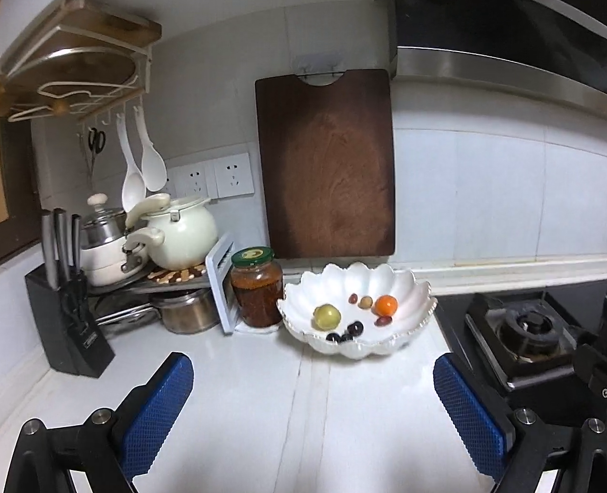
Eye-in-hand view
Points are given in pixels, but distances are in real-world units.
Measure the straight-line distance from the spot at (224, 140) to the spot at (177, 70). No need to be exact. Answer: 22 cm
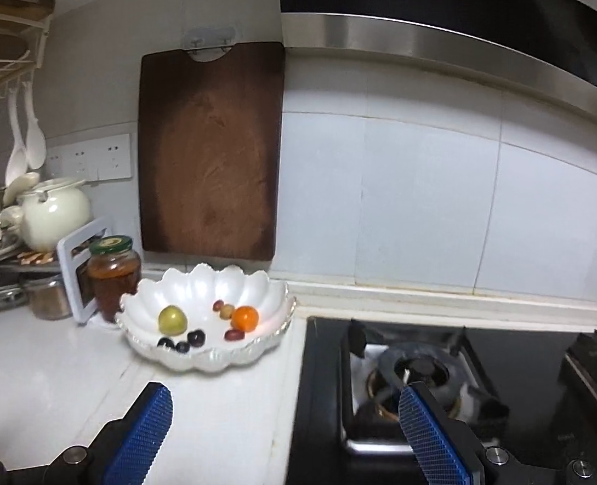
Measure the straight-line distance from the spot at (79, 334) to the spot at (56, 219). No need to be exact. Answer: 21 cm
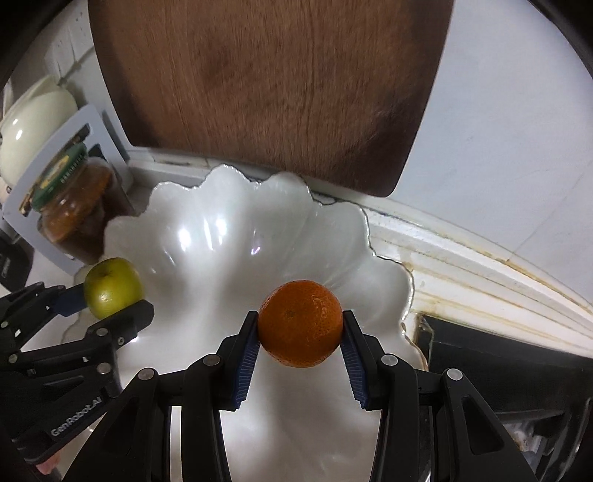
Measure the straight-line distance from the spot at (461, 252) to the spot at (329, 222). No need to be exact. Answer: 13 cm
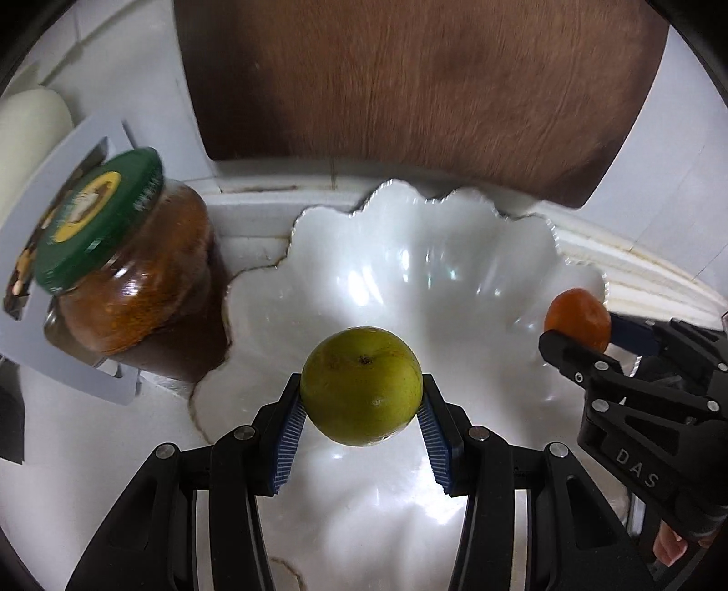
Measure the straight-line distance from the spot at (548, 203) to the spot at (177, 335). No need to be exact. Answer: 28 cm
